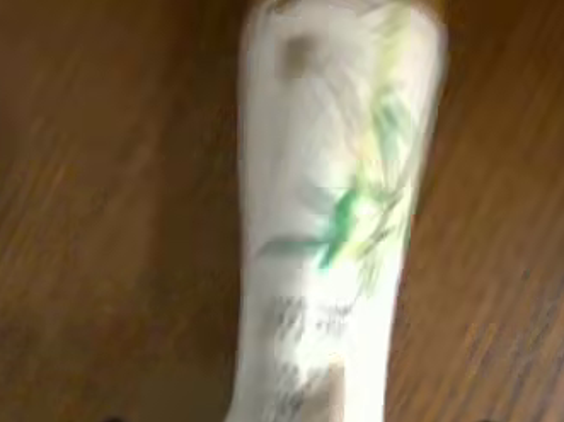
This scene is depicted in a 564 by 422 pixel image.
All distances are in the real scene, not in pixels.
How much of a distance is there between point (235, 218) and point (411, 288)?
0.06 meters

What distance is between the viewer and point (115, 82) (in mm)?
179

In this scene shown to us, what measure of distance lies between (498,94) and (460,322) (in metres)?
0.07

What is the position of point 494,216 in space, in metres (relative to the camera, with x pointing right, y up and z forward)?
(0.060, -0.002, 0.153)

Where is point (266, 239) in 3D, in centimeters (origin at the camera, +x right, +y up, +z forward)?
(-0.3, -0.6, 11.0)

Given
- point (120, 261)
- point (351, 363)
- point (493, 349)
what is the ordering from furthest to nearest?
point (120, 261) > point (493, 349) > point (351, 363)

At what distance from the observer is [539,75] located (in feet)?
0.52

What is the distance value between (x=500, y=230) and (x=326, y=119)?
0.239 feet

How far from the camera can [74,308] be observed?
0.552 feet

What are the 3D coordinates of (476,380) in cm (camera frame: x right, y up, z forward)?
(5.3, -4.6, 14.7)

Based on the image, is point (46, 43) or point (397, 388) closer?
point (397, 388)

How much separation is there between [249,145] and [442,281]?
71mm

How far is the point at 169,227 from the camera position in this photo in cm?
16.8

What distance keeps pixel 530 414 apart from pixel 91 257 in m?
0.13

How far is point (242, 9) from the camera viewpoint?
17.6 centimetres

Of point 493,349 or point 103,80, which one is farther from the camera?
point 103,80

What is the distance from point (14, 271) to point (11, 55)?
0.07 meters

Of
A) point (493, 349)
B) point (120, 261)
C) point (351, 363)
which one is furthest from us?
point (120, 261)

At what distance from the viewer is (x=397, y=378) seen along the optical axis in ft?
0.49

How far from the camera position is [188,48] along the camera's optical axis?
17.7 cm

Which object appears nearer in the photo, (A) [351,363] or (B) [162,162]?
(A) [351,363]

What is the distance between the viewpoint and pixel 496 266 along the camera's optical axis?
15.1cm

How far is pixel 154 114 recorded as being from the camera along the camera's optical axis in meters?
0.17
